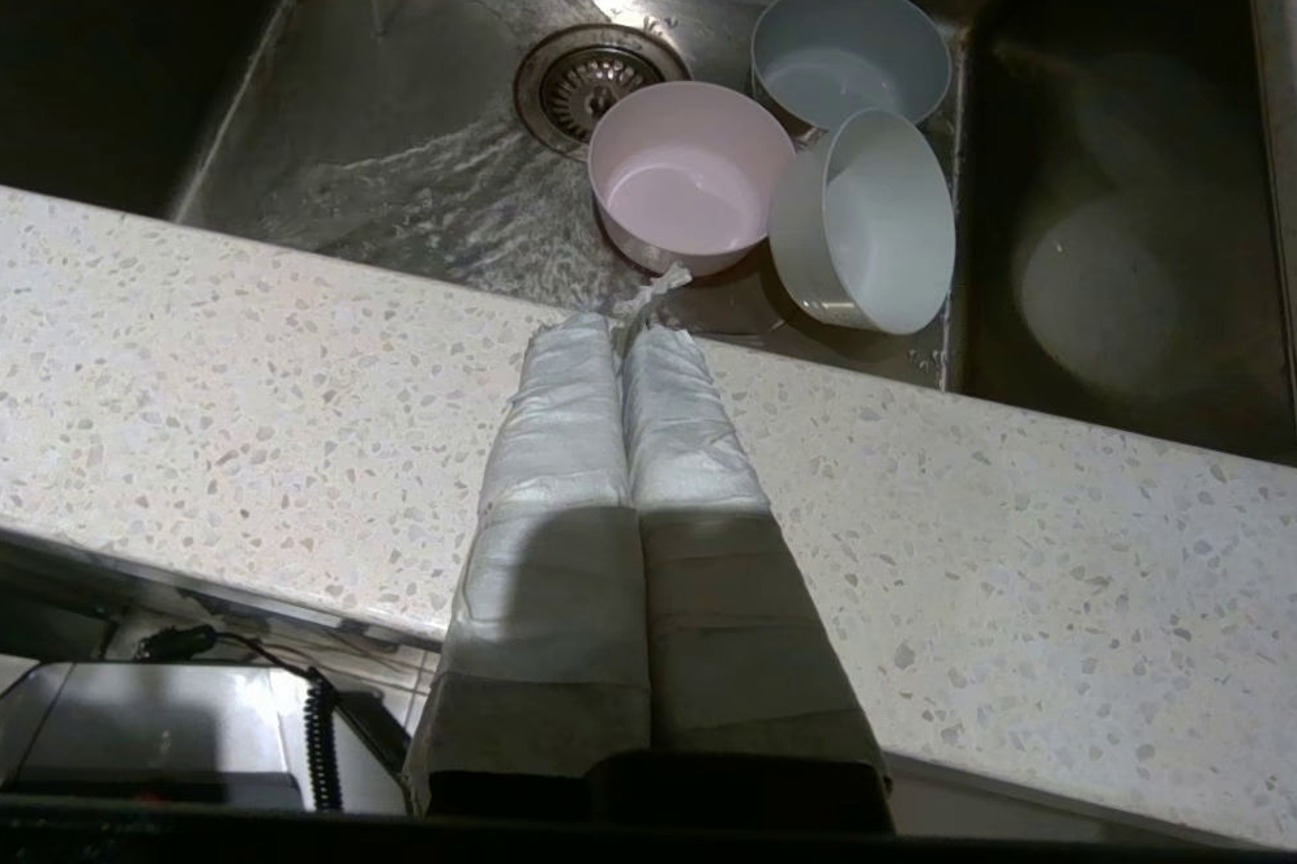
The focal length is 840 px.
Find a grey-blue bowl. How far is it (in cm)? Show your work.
Position in the image: (848, 52)
Opposite edges: (752, 60), (946, 47)
Apparent size = sqrt((946 - 752)^2 + (60 - 47)^2) = 194 px
Actual size ≈ 11.4 cm
Distance from the camera = focal length * actual size / apparent size = 840 * 11.4 / 194 = 49.4 cm
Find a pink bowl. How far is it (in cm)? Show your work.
Position in the image: (688, 174)
Opposite edges: (649, 267), (714, 85)
Apparent size = sqrt((714 - 649)^2 + (267 - 85)^2) = 193 px
Actual size ≈ 11.2 cm
Distance from the camera = focal length * actual size / apparent size = 840 * 11.2 / 193 = 48.7 cm
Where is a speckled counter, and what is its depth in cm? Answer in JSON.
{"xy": [84, 354], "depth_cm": 23.6}
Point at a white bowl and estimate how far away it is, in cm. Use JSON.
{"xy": [873, 223], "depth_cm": 45.2}
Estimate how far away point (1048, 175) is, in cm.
42.2
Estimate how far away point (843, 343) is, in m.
0.481
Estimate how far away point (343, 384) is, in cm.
22.5
